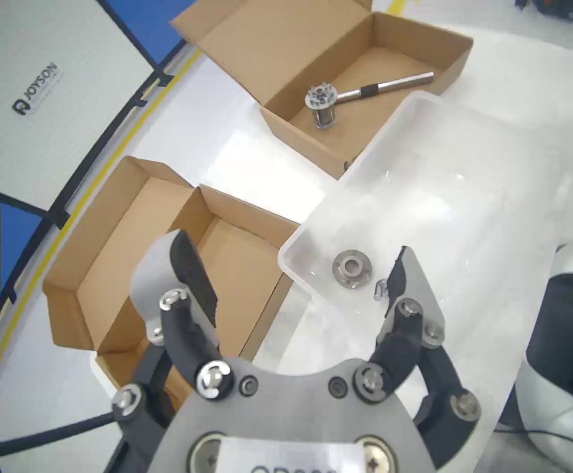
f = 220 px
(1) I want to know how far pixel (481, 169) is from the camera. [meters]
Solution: The camera is 0.30 meters from pixel (481, 169).
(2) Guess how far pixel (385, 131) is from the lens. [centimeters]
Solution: Approximately 30 centimeters.
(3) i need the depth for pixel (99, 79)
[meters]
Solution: It's 1.45 meters away.
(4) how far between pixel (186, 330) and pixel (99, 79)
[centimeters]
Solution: Around 223 centimeters.
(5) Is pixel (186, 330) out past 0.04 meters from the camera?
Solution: Yep
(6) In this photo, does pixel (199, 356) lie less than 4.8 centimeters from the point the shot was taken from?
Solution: Nope
